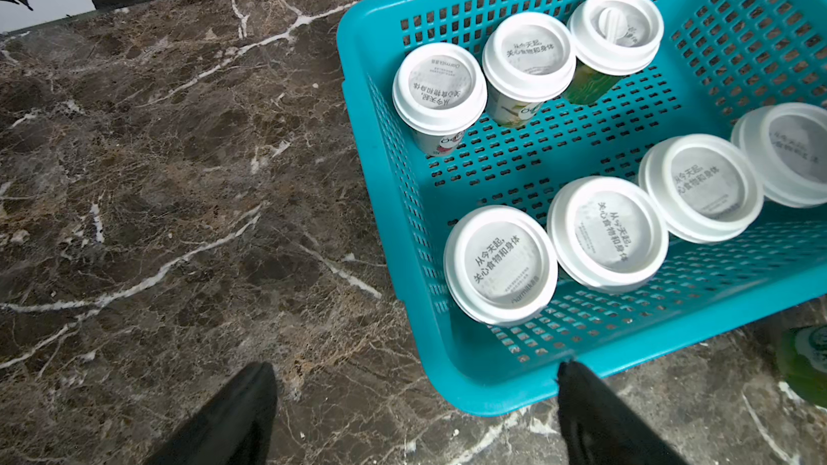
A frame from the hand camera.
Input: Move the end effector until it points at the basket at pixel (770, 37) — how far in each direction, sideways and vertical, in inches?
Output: right by 11.4; up by 2.5
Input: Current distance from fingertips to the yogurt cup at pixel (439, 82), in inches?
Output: 8.3
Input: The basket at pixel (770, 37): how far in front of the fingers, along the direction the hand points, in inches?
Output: 9.2
